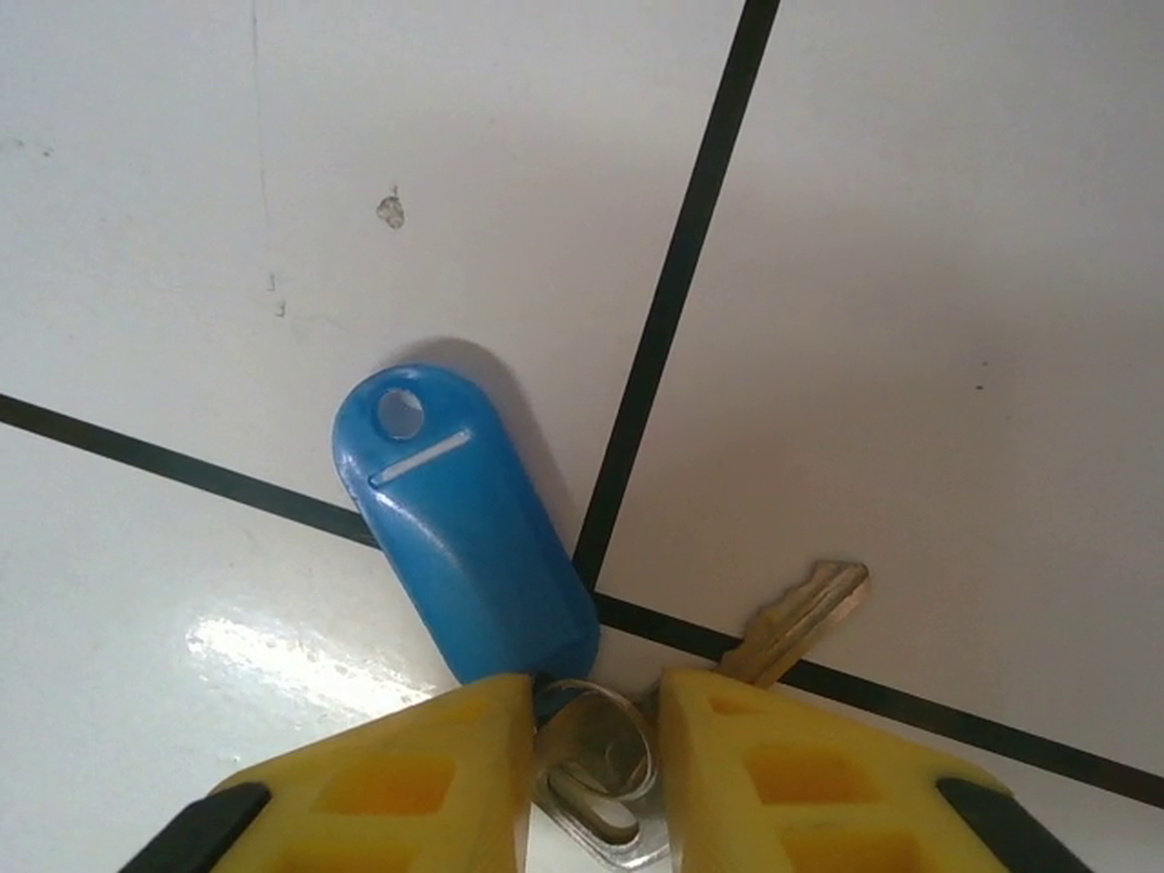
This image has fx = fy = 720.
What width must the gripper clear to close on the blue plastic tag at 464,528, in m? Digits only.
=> 0.02
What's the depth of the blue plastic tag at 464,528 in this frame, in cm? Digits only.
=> 9
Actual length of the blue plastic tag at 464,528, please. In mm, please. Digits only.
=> 43
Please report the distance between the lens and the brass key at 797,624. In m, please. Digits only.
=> 0.09
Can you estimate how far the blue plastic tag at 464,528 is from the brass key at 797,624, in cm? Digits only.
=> 4
